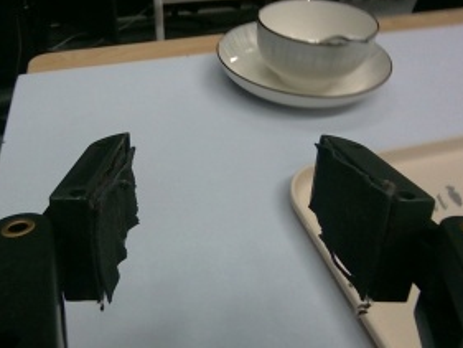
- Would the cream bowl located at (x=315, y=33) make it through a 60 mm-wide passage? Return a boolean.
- false
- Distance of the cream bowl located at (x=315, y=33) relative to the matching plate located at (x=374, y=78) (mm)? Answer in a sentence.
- The estimated distance from the cream bowl located at (x=315, y=33) to the matching plate located at (x=374, y=78) is 83 mm.
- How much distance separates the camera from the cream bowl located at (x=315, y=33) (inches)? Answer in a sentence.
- The estimated depth of the cream bowl located at (x=315, y=33) from the camera is 15.5 in.
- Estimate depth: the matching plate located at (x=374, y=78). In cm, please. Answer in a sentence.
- The estimated depth of the matching plate located at (x=374, y=78) from the camera is 35.4 cm.
